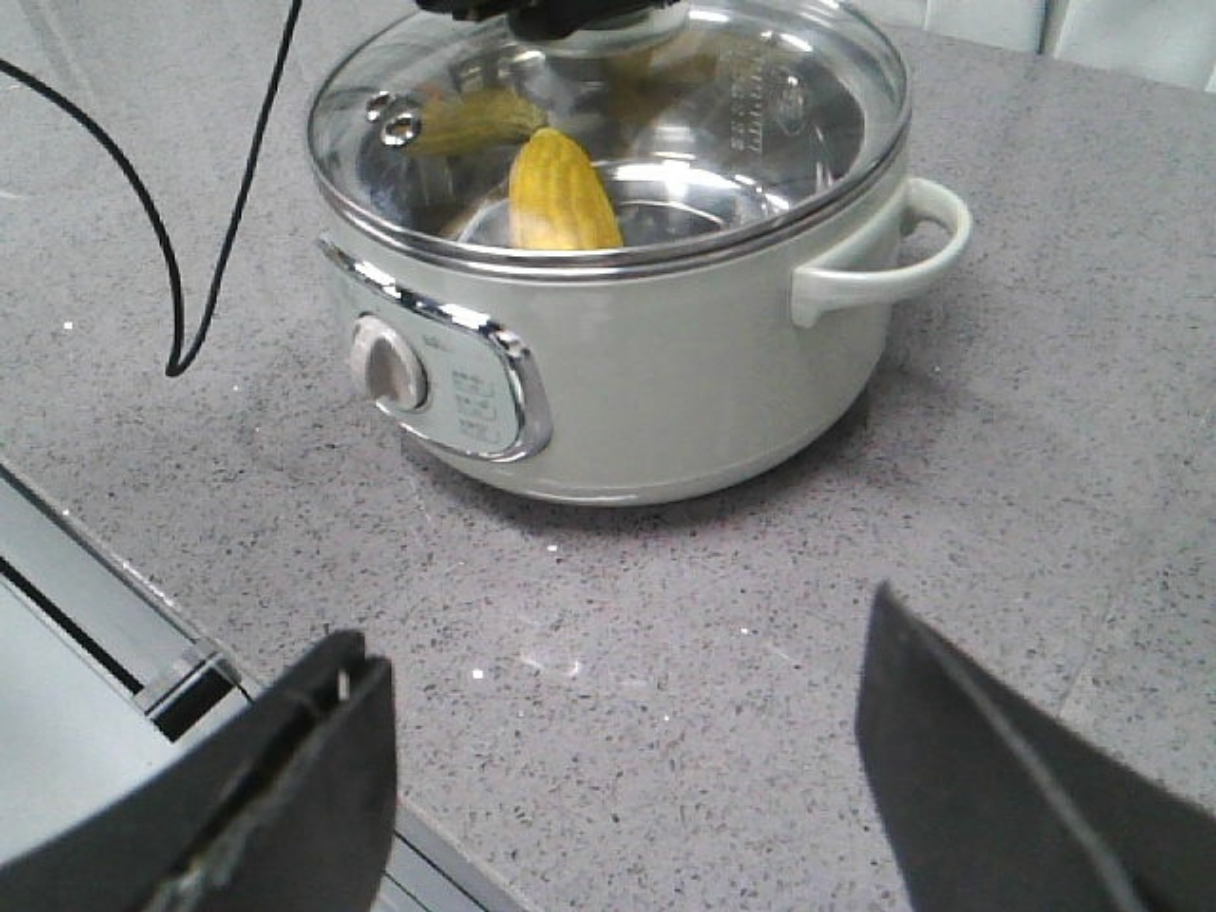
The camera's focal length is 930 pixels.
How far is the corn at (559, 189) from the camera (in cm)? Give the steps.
Physical span ≈ 4.3 cm
Endpoints: (510, 189), (603, 189)
Apparent span = 603 - 510 = 93 px
Distance from the camera = focal length × physical span / apparent span = 930 × 4.3 / 93 = 43.0 cm
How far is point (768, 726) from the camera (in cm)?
33.2
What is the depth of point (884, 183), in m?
0.330
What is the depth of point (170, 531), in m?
0.418
